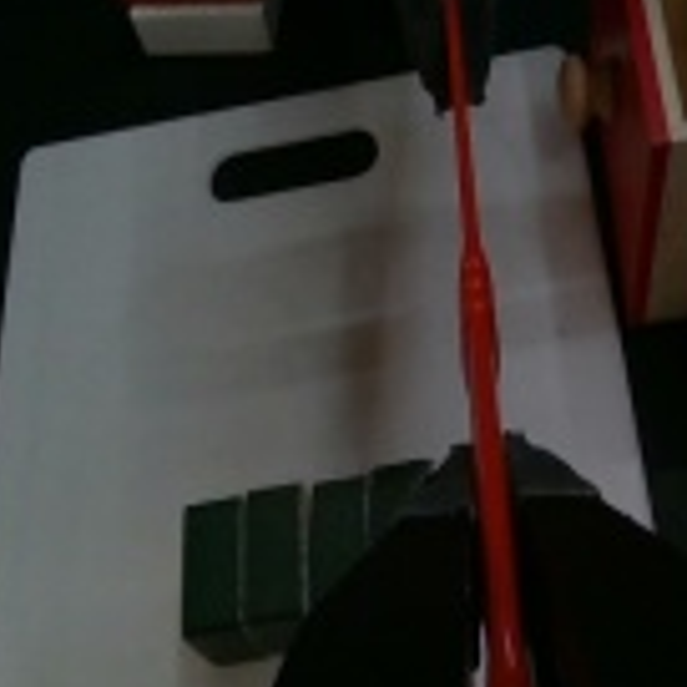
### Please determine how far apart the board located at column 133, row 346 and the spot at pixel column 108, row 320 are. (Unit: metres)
Roughly 0.017 metres.

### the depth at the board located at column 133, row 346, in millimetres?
It's about 358 millimetres away.

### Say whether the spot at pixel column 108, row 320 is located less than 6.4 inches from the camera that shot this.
No.

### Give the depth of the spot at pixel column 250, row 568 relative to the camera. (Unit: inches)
It's 10.8 inches away.

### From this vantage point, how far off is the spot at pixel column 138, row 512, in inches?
Maybe 13.0 inches.

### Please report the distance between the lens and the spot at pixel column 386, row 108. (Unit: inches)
Close to 14.8 inches.

